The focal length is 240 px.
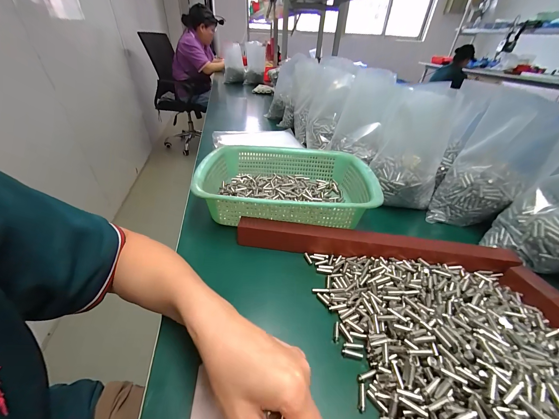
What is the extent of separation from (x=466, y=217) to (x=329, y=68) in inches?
20.34

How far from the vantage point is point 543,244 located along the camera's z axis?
1.064ft

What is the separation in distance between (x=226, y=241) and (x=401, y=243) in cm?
26.6

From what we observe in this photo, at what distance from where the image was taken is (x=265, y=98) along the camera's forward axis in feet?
4.697

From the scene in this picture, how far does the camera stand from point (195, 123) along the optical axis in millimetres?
2587

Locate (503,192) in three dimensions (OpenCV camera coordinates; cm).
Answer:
(36.1, -2.8, 38.4)

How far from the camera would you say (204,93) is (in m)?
2.184

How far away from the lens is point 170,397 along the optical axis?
20.6cm

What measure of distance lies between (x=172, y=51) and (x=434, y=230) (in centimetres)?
235.7

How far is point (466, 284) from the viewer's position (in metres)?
0.301

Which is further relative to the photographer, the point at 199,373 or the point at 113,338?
the point at 113,338

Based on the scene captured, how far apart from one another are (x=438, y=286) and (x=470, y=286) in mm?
40

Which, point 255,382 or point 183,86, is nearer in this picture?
point 255,382

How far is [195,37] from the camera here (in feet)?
6.486

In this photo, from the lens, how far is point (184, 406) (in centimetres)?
20.2

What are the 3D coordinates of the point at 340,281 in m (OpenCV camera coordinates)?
(0.083, 0.097, 0.322)

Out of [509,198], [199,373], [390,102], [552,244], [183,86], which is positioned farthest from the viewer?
[183,86]

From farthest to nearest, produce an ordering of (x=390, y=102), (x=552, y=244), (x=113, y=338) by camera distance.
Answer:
(x=113, y=338)
(x=390, y=102)
(x=552, y=244)

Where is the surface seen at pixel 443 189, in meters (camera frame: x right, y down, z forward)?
(0.313, -0.037, 0.453)

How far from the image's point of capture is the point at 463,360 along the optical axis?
0.667 feet

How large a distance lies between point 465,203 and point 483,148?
0.318 ft

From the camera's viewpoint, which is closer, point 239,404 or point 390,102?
point 239,404

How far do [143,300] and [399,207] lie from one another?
46.2 centimetres
